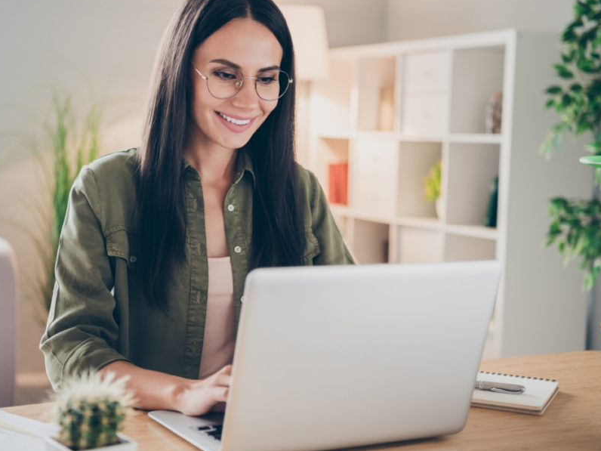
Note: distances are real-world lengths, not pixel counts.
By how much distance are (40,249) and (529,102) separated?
2162 mm

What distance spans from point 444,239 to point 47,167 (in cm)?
179

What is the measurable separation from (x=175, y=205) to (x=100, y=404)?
0.66 meters

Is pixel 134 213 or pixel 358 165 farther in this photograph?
pixel 358 165

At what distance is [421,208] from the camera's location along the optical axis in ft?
12.0

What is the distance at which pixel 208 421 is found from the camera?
1025 millimetres

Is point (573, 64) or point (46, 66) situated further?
point (46, 66)

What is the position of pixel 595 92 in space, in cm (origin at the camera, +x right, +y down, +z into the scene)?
(96, -43, 263)

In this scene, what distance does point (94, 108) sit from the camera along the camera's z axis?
360 centimetres

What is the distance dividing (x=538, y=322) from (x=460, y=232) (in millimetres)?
460

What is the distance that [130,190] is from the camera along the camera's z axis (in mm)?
1361

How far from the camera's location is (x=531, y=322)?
307 cm

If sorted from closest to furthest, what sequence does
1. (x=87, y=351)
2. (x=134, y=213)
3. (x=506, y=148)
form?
(x=87, y=351)
(x=134, y=213)
(x=506, y=148)

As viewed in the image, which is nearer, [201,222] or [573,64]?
[201,222]

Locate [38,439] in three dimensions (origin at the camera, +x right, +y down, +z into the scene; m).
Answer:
(-0.32, 0.26, 0.95)

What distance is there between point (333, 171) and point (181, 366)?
2754 mm

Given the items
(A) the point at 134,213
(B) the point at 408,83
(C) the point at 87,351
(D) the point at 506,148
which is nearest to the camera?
(C) the point at 87,351

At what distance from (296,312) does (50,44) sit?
307cm

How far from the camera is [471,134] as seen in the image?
10.4ft

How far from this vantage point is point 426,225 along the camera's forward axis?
11.1 feet

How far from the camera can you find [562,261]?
3.10 metres

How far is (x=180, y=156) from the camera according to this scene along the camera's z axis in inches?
55.0

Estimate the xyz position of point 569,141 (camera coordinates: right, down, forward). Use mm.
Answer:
(1009, -314, 3017)
